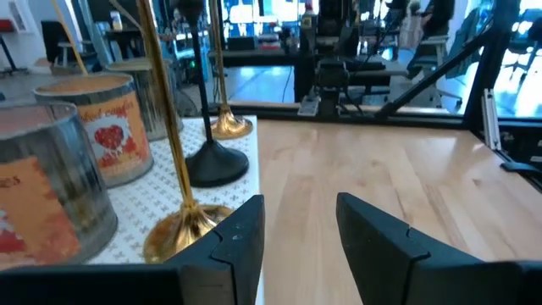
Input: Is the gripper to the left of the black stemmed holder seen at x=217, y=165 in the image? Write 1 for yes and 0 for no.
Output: 0
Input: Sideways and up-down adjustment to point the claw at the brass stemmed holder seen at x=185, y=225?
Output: Left 0.064 meters, then down 0.042 meters.
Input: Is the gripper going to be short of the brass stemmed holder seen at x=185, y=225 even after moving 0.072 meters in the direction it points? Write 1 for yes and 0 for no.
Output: 0
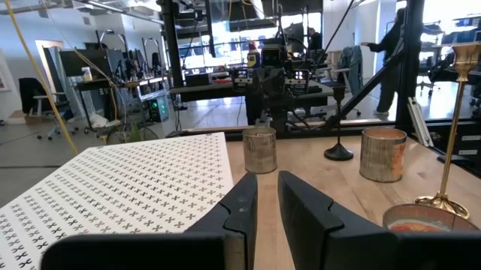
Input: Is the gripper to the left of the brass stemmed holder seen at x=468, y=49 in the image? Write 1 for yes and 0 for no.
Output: 1
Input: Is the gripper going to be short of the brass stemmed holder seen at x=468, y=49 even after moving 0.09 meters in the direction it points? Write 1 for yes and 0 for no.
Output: 1
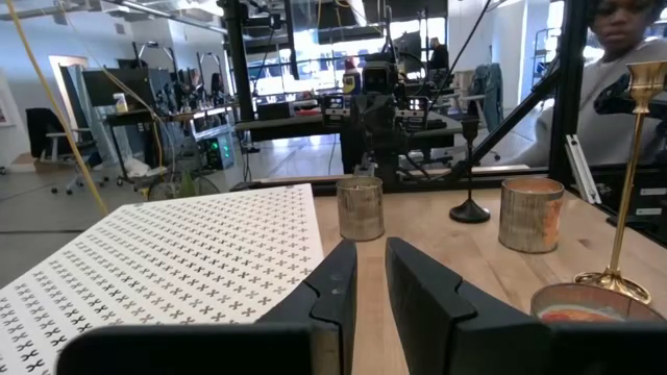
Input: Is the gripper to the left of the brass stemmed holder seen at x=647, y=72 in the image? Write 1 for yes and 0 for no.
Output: 1
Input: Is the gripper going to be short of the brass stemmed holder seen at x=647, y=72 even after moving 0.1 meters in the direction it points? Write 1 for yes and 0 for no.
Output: 1
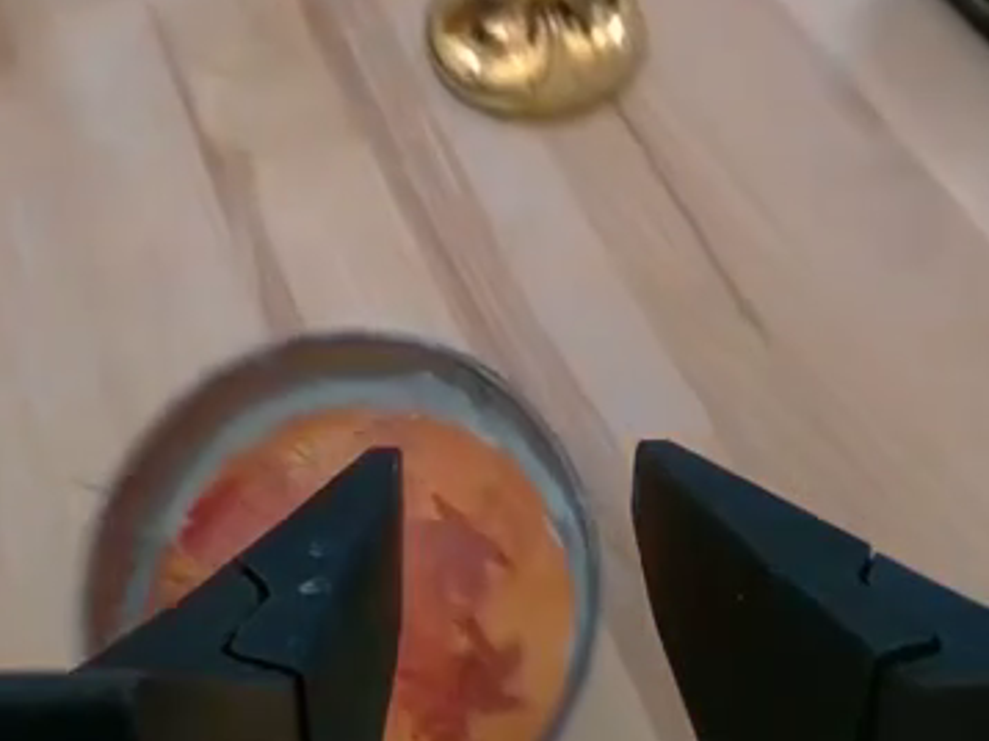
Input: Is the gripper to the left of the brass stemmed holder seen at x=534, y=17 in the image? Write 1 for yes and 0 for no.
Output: 1
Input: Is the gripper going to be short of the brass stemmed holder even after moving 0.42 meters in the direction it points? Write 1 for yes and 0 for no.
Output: 0
